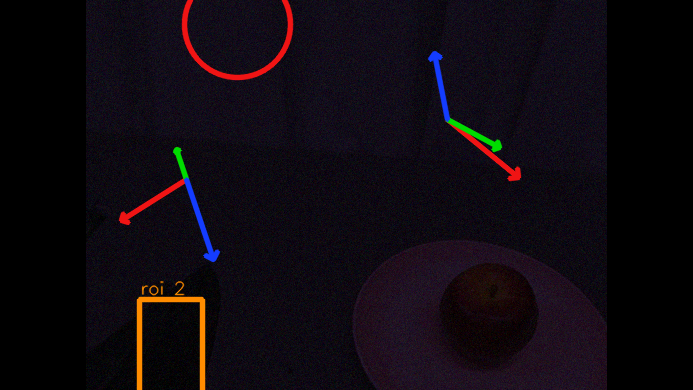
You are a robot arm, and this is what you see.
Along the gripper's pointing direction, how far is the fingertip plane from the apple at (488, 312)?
19.8 cm
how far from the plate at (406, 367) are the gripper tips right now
33.0 cm
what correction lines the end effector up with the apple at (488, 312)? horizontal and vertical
right 8.4 cm, then down 20.1 cm
